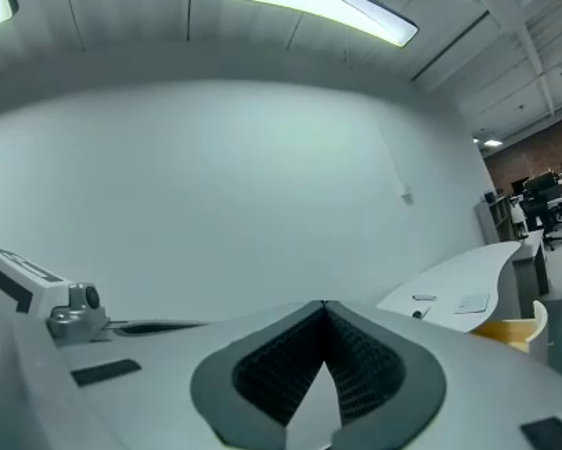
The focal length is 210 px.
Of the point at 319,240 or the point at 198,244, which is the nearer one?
the point at 198,244

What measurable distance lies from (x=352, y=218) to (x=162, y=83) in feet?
4.26

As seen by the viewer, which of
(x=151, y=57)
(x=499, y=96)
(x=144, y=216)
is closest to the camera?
(x=144, y=216)

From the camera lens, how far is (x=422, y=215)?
1293 mm

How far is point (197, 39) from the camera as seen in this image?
1.08 metres

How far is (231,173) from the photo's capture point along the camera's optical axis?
3.249 ft

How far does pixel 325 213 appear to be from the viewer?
42.68 inches

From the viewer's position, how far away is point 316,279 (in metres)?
1.00

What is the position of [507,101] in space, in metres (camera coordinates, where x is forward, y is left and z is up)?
(2.013, -3.960, 2.158)

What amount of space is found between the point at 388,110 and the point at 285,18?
106.6 centimetres

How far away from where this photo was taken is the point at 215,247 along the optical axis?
0.91 m

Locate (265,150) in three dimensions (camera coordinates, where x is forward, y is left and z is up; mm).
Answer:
(1060, 91, 383)

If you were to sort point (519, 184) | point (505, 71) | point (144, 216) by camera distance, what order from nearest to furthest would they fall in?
point (144, 216) < point (505, 71) < point (519, 184)

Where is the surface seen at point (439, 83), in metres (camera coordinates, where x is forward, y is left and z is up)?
(1.510, -1.616, 1.484)

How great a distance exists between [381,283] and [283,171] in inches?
32.45

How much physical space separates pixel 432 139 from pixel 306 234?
1629mm

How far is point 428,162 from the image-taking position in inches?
57.00

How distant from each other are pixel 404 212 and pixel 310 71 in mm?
1222

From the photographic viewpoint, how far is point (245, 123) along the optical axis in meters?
1.06

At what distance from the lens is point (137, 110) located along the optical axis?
2.992 ft

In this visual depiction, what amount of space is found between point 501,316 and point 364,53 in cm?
225.5

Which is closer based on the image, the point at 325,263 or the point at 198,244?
the point at 198,244

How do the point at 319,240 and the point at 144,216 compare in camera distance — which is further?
the point at 319,240
